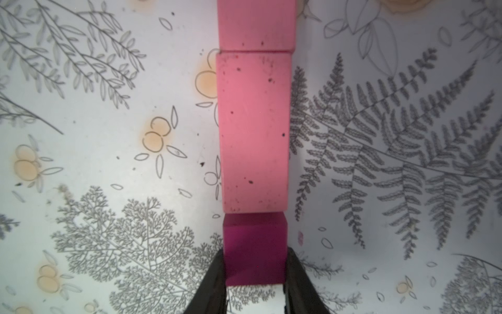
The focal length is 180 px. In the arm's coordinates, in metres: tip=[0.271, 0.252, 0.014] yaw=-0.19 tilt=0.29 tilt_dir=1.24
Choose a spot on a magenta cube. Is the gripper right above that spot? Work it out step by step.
Magenta cube: pixel (254, 250)
Going straight down, the gripper lands at: (254, 258)
Gap right in the image ≈ -0.001 m
Gap up in the image ≈ 0.014 m
Image right, in the arm's axes = (cos(yaw), sin(yaw)) = (cos(-0.19), sin(-0.19)) = (0.982, -0.189)
Image up, in the arm's axes = (-sin(yaw), cos(yaw)) = (0.189, 0.982)
Move = gap right * image right + gap up * image up = -0.001 * (0.982, -0.189) + 0.014 * (0.189, 0.982) = (0.002, 0.014) m
Target = tip + move = (0.271, 0.252) + (0.002, 0.014) = (0.273, 0.266) m
Distance to move = sqrt(0.002^2 + 0.014^2) = 0.014 m
Lined up (within 0.02 m)? 0.014 < 0.02, so yes
